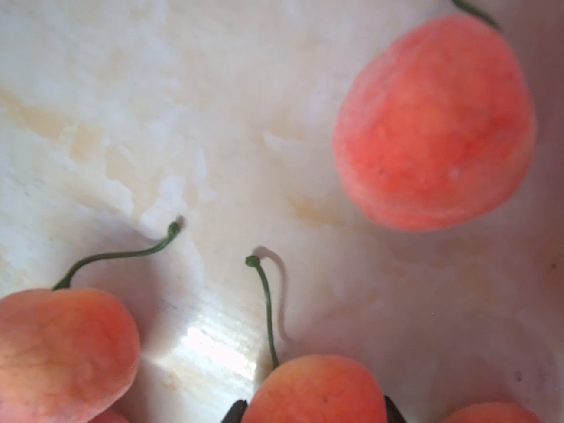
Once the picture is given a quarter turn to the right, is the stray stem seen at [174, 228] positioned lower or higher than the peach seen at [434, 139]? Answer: Higher.
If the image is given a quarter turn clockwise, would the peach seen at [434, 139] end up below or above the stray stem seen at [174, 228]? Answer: Below.
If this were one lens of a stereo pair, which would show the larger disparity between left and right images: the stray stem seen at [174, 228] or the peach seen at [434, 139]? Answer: The peach.
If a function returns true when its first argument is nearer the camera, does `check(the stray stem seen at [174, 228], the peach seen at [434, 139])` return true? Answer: No.
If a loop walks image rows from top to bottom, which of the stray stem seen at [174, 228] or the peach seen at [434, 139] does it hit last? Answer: The stray stem.
